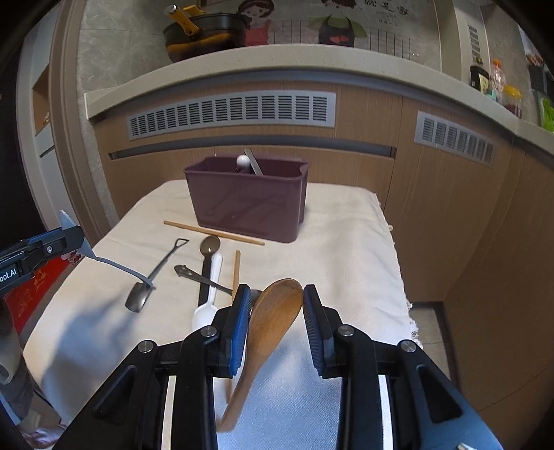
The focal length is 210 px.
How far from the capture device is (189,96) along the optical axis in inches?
16.18

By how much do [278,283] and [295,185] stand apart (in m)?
0.169

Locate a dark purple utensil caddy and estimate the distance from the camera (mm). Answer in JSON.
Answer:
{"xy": [248, 203], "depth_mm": 294}

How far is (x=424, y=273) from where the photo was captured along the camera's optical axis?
0.585 m

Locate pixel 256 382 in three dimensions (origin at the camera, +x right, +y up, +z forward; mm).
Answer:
(-18, -133, 159)

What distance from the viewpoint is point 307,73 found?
0.349 metres

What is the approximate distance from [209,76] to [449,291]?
41.12 inches

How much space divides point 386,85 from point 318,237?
363 mm

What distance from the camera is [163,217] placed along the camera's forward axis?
38.6 cm

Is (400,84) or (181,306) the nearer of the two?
(181,306)

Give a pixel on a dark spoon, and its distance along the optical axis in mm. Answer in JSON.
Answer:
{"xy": [208, 248], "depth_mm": 311}

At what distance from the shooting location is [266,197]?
28.0 centimetres

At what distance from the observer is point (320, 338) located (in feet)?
0.252

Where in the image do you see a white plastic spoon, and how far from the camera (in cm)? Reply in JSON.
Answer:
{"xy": [207, 305], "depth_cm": 22.7}

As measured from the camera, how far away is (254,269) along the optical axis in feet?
0.910

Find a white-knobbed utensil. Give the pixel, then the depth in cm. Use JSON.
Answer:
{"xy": [243, 160], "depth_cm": 30.9}

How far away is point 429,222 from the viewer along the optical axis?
1.572ft

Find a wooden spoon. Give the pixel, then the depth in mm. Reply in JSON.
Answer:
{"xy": [273, 315], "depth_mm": 112}

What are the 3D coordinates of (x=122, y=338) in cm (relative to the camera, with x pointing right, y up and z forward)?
(-17.9, -12.1, 17.9)

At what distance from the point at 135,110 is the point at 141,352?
0.662m

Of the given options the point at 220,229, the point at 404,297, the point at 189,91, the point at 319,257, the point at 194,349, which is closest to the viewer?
the point at 194,349

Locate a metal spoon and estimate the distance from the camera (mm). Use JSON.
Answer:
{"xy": [138, 299], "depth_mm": 227}

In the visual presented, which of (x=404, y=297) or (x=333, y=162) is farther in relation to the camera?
(x=333, y=162)
